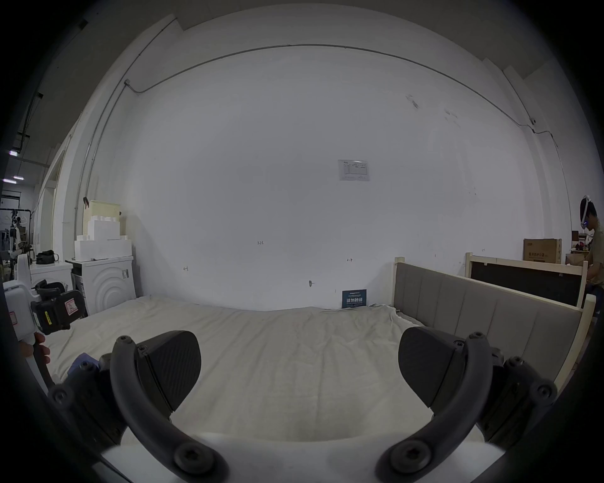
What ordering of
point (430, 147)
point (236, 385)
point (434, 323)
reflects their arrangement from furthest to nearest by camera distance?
point (430, 147)
point (434, 323)
point (236, 385)

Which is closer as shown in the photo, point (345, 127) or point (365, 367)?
point (365, 367)

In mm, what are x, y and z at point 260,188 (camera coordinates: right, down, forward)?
(-294, -373, 1197)

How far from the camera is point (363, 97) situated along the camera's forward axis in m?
1.16

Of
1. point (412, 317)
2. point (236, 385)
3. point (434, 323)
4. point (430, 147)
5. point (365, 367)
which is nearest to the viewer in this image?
point (236, 385)

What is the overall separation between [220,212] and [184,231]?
0.36 metres

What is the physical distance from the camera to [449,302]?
532 millimetres

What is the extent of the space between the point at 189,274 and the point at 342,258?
3.837 feet

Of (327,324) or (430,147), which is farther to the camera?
(430,147)

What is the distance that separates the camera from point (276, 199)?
119.6 centimetres

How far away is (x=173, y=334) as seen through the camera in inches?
2.55

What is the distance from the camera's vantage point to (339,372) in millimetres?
508

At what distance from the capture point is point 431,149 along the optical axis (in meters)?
1.15

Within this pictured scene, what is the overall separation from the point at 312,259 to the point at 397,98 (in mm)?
1659

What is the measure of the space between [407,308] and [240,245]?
44.92 inches

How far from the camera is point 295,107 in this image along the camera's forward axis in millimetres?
1182

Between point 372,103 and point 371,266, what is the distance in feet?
4.47

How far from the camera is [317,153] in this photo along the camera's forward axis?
1183 mm

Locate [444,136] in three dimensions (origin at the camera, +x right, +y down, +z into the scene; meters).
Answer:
(1.344, -0.998, 1.130)

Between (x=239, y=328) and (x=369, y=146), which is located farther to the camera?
(x=369, y=146)

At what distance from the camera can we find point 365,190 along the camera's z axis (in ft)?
3.87

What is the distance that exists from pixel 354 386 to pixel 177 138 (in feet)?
6.86

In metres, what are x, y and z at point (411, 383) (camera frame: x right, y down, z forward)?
(0.057, 0.073, 0.062)
